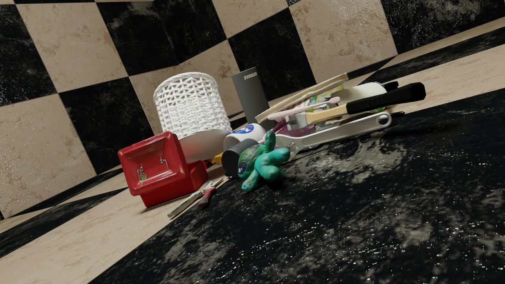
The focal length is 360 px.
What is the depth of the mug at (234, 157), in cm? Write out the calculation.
Edge pixels: (249, 138), (227, 176)
Physical size ≈ 10.5 cm
Size in pixels = √((249 − 227)² + (176 − 138)²) = 44 px
Depth = focal length × physical size / size in pixels = 360 × 10.5 / 44 = 85.9 cm
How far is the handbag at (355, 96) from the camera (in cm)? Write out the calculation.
Edge pixels: (337, 104), (387, 91)
Physical size ≈ 13.3 cm
Size in pixels = √((387 − 337)² + (104 − 91)²) = 52 px
Depth = focal length × physical size / size in pixels = 360 × 13.3 / 52 = 92.1 cm
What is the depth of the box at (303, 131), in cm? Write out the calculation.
Edge pixels: (263, 136), (339, 122)
Physical size ≈ 19.8 cm
Size in pixels = √((339 − 263)² + (136 − 122)²) = 77 px
Depth = focal length × physical size / size in pixels = 360 × 19.8 / 77 = 92.6 cm
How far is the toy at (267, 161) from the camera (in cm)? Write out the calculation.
Edge pixels: (242, 189), (289, 150)
Physical size ≈ 12.3 cm
Size in pixels = √((289 − 242)² + (189 − 150)²) = 61 px
Depth = focal length × physical size / size in pixels = 360 × 12.3 / 61 = 72.6 cm
